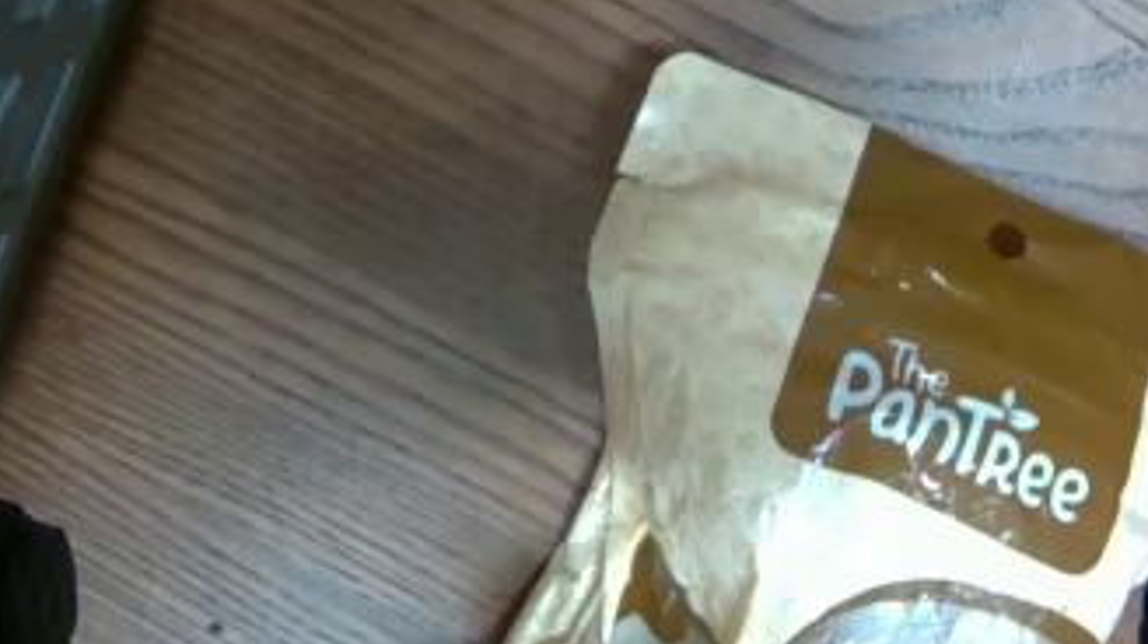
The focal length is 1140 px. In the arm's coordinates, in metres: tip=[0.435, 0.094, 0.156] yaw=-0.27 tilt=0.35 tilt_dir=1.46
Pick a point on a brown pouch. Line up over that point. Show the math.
Brown pouch: pixel (936, 397)
Spot straight below the gripper: (626, 267)
Gap right in the image ≈ 0.058 m
Gap up in the image ≈ -0.020 m
Image right, in the arm's axes = (cos(yaw), sin(yaw)) = (cos(-0.27), sin(-0.27)) = (0.964, -0.267)
Image up, in the arm's axes = (-sin(yaw), cos(yaw)) = (0.267, 0.964)
Move = gap right × image right + gap up × image up = 0.058 × (0.964, -0.267) + (-0.020) × (0.267, 0.964) = (0.051, -0.035) m
Target = tip + move = (0.435, 0.094) + (0.051, -0.035) = (0.486, 0.059) m
Length of the move = √(0.051² + (-0.035)²) = 0.062 m
Lined up already (within 0.02 m)? 0.062 ≥ 0.02, so no
